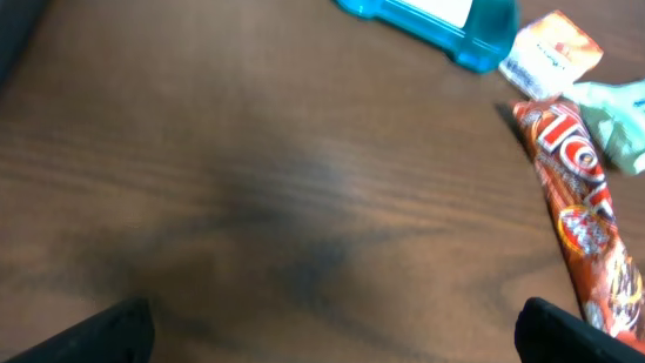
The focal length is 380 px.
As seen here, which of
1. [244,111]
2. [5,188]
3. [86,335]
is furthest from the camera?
[244,111]

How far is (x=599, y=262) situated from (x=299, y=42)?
230 millimetres

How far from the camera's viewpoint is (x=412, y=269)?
0.682 feet

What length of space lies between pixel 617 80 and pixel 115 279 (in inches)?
16.02

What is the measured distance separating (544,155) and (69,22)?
0.988 ft

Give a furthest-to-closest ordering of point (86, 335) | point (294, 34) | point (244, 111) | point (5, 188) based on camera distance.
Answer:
1. point (294, 34)
2. point (244, 111)
3. point (5, 188)
4. point (86, 335)

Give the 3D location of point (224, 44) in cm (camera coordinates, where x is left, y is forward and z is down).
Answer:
(6.1, 23.9, -8.6)

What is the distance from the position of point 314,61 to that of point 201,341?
17.7 cm

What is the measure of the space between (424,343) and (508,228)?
9.3 cm

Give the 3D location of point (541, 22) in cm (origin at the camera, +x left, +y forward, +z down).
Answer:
(-17.0, 29.0, -12.3)

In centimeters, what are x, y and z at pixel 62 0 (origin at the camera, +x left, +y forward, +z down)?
(15.1, 22.4, -10.5)

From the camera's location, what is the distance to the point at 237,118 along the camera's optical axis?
0.22 metres

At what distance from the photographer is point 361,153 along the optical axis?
0.23 metres

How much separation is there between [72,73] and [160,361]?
156 mm

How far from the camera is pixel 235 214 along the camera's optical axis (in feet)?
0.65

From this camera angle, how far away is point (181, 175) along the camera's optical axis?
0.20 m

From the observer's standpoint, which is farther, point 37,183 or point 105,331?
point 37,183

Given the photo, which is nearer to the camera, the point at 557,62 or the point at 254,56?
the point at 254,56

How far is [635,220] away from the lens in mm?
264

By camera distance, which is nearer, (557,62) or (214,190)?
(214,190)

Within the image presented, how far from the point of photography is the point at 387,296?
0.20m

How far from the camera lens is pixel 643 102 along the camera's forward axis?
27.1 cm

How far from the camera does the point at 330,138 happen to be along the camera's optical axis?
0.753 feet
